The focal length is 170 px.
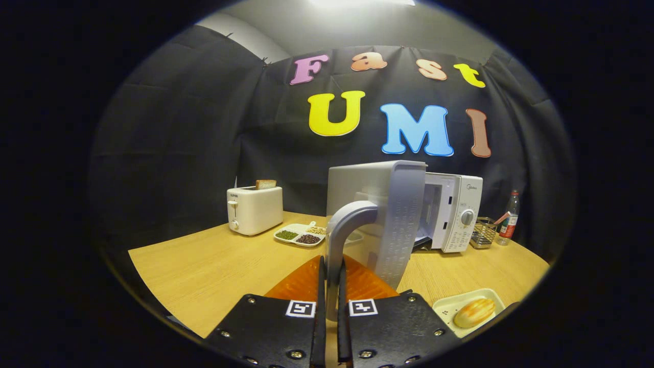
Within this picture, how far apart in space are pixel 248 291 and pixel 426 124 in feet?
3.03

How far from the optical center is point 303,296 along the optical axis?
77 millimetres

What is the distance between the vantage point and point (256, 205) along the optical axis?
1.664ft

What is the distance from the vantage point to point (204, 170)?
2.312 feet

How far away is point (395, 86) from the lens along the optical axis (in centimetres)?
67.9

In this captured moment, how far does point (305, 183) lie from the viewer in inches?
33.35

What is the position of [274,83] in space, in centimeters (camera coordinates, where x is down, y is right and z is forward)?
(-87.6, -41.0, 89.8)

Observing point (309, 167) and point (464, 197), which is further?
point (309, 167)

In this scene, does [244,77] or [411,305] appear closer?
[411,305]

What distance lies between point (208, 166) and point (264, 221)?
54.7 cm

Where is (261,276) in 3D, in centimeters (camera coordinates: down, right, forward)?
(20.4, -14.7, 28.4)

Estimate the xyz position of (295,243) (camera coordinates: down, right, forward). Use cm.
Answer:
(17.4, -10.7, 45.5)

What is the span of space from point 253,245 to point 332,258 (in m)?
0.42

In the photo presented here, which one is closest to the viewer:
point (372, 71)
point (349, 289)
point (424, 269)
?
point (349, 289)

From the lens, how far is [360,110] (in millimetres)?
742

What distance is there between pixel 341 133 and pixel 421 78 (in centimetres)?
62.0

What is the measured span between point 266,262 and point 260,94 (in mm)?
1162

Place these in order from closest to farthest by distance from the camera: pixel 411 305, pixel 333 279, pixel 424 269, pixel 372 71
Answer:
1. pixel 411 305
2. pixel 333 279
3. pixel 424 269
4. pixel 372 71

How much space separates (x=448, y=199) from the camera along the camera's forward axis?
1.144ft

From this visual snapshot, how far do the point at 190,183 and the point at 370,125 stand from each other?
3.157 ft

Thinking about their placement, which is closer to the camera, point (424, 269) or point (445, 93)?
point (424, 269)

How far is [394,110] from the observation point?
687 mm

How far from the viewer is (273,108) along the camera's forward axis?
879mm
